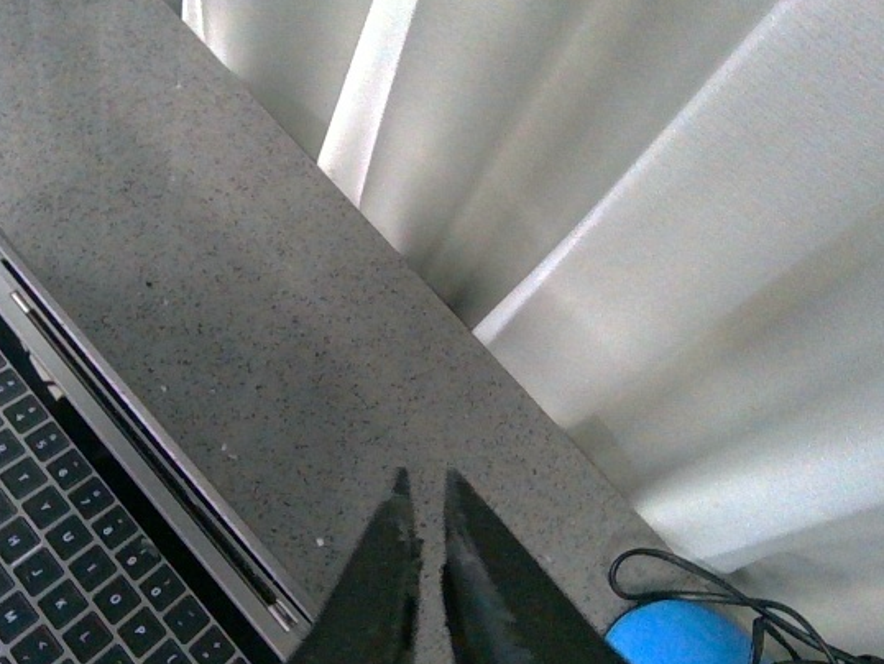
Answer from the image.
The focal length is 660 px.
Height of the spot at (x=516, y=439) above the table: 0 millimeters.
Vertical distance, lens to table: 358 millimeters.
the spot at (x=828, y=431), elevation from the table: 144 millimeters.
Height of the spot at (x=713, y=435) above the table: 65 millimeters.
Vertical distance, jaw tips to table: 266 millimeters.
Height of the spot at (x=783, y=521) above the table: 94 millimeters.
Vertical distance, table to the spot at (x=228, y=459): 0 millimeters.
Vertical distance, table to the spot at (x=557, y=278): 97 millimeters.
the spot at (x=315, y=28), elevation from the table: 78 millimeters.
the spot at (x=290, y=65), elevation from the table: 34 millimeters.
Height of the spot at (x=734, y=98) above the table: 236 millimeters.
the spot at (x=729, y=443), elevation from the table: 77 millimeters.
